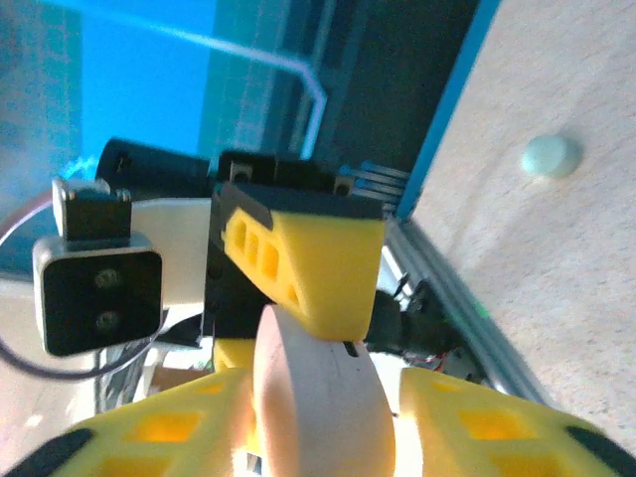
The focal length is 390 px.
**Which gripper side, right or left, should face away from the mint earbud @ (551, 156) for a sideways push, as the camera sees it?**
Left

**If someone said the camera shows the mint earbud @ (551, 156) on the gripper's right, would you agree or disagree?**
Agree

